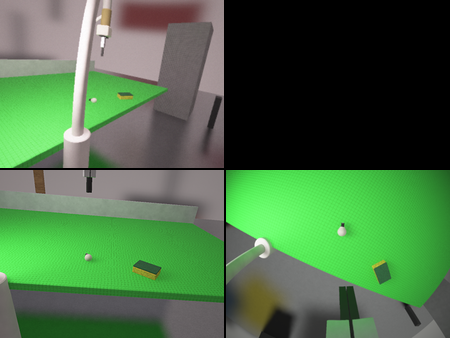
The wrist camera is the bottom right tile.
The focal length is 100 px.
[request] Side offset from my fingertips to the sponge at (381,272)? No need to be exact. Spell it out.
[reply] right by eighteen centimetres
[request] how far do the fingers have to go forward to get to the sponge at (381,272)
No need to be exact. Spell it out.
[reply] twenty-four centimetres
[request] Is the fingertip distance to the bulb at (342,230) shorter than 10 centimetres?
[reply] no
